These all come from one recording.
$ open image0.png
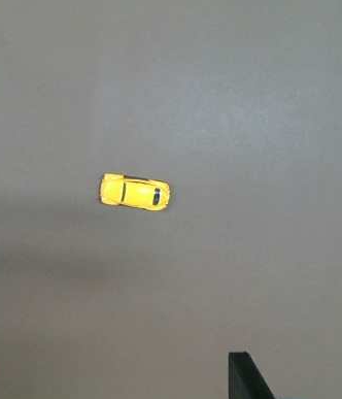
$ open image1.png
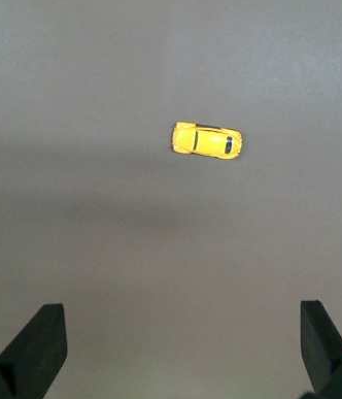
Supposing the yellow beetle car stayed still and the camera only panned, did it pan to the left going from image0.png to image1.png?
yes
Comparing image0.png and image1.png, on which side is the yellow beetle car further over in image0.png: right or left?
left
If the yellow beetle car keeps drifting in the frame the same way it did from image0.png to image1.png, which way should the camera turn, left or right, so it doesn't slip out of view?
right
